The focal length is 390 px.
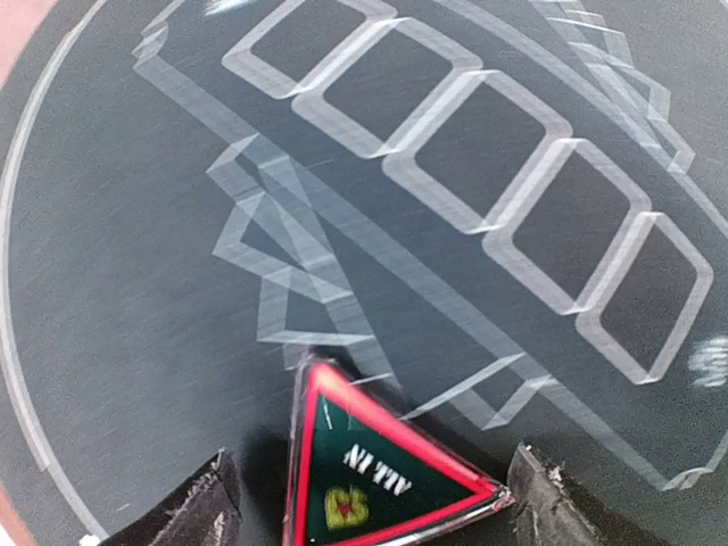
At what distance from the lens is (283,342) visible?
10.2 centimetres

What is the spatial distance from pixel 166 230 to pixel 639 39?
0.185 m

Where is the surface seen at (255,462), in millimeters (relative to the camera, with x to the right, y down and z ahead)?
(-33, 55, 98)

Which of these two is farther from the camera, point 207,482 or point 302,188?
point 302,188

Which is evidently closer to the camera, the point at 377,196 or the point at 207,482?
the point at 207,482

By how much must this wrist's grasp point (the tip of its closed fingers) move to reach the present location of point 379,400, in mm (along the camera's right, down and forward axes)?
(1, -20, 6)

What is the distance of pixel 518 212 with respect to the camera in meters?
0.101

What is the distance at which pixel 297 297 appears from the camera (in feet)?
0.337

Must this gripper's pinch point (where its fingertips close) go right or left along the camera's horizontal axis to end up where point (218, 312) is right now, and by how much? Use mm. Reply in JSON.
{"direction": "left", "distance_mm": 44}

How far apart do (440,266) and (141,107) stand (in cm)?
11.8

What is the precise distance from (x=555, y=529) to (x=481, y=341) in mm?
52

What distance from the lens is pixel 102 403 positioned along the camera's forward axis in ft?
0.338

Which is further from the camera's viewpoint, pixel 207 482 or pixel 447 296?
pixel 447 296

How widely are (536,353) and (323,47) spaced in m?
0.114

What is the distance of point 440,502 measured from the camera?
89 millimetres

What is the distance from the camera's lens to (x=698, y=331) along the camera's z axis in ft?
0.304

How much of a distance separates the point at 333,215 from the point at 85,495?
0.138 metres

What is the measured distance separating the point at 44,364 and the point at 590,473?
19.0 cm

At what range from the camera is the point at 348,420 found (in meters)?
0.094

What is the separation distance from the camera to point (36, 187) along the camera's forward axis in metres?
0.116

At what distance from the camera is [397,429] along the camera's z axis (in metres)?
0.093

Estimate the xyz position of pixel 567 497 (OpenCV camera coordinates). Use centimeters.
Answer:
(4.1, 4.7, 6.4)

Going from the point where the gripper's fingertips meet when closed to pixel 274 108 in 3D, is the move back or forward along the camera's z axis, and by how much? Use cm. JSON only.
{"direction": "forward", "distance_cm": 1.8}

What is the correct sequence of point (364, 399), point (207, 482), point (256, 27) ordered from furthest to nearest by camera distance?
1. point (256, 27)
2. point (364, 399)
3. point (207, 482)

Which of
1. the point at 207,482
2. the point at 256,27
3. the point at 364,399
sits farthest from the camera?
the point at 256,27

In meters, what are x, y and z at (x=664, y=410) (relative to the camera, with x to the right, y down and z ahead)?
(0.092, 0.044, 0.091)

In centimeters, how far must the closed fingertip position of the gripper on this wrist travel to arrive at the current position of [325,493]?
1.4
